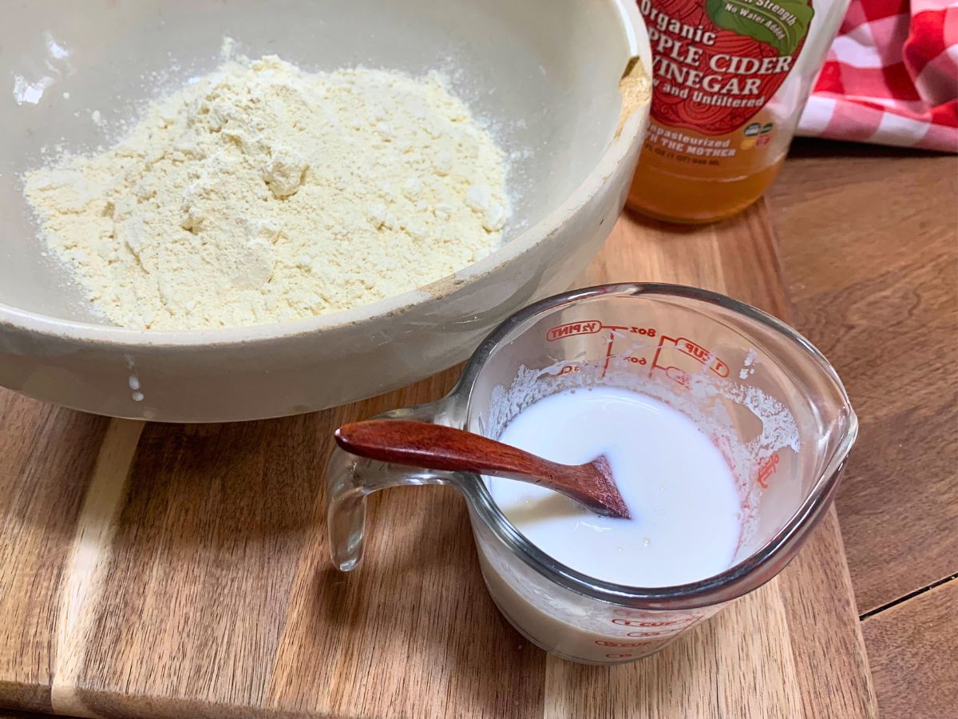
true distance the measuring cup handle near 368,481 to the wooden spoon near 482,460	2.9 cm
the wooden spoon near 482,460 camera range	26.8 cm
closest between the surface at 750,502 and the surface at 524,114	the surface at 750,502
depth to the surface at 475,474	27.1 cm
extra depth of the surface at 425,236 over the measuring cup handle near 368,481	7.1 cm
3D dist the surface at 750,502 to the surface at 425,236	12.3 cm
distance from the surface at 475,474 to the surface at 524,114	16.4 cm
